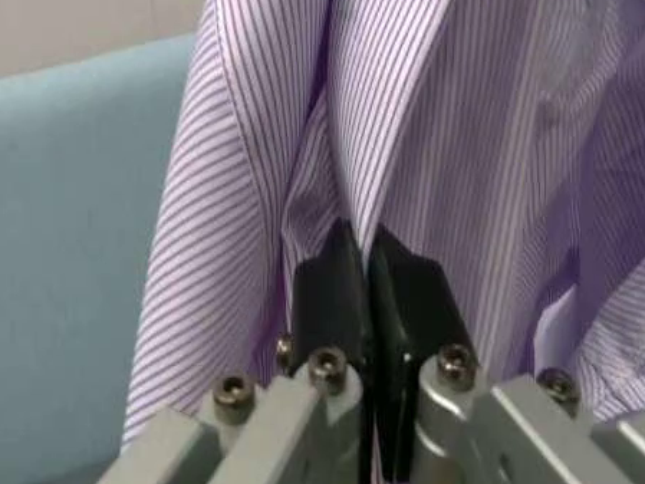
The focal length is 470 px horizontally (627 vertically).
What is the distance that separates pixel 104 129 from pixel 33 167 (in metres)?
0.09

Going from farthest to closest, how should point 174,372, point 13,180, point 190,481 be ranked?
point 13,180 → point 174,372 → point 190,481

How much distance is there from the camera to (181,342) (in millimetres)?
129

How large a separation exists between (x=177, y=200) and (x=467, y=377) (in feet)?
0.28

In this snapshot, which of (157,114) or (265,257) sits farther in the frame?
(157,114)

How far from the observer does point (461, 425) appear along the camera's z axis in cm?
8.7

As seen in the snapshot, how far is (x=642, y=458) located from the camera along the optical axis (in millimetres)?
72

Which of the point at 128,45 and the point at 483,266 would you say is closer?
the point at 483,266

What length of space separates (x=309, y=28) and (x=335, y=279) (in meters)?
0.06

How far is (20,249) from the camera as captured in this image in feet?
1.81

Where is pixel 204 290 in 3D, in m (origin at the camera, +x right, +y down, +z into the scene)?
(-0.033, 0.010, 0.130)

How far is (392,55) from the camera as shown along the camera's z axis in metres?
0.12

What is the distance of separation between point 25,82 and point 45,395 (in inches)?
11.51

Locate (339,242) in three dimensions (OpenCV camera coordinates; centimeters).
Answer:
(0.4, 0.0, 12.8)

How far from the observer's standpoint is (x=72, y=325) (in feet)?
1.90

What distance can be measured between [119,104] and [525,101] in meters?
0.52

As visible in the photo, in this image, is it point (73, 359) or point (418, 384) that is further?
point (73, 359)

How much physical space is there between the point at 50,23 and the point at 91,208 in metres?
0.23

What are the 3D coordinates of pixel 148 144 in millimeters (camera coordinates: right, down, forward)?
(-215, -90, 572)

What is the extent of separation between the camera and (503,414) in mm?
77

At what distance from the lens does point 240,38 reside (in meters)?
0.13

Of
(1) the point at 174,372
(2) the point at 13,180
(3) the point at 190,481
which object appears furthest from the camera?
(2) the point at 13,180

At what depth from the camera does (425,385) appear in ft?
0.30
